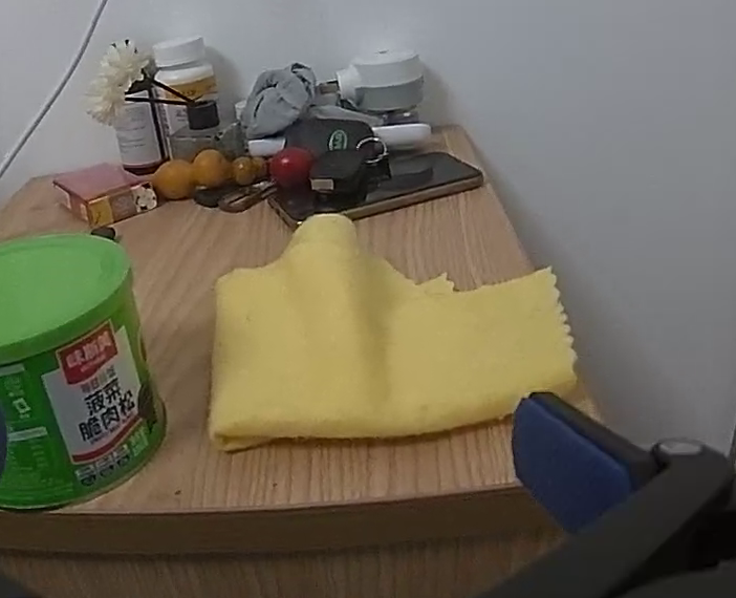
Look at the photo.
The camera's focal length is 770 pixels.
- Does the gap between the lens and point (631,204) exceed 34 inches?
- No
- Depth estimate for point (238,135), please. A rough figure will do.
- About 0.56 meters
